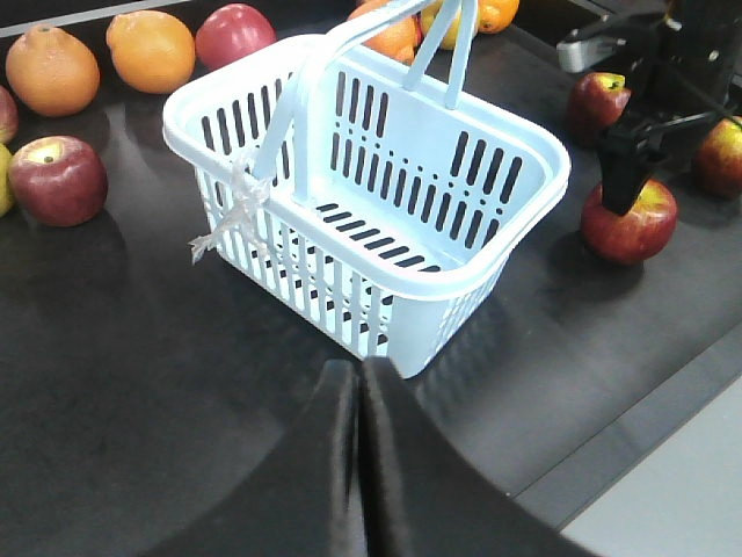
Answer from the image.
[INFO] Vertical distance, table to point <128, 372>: 0.0 inches
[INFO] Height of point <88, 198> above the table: 1.3 inches
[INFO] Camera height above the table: 15.2 inches
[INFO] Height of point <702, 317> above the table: 0.0 inches
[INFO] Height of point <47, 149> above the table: 2.5 inches
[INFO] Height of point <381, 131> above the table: 3.2 inches
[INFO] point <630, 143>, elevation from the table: 5.7 inches
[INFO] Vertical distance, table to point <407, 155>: 3.2 inches
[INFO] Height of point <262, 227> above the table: 3.6 inches
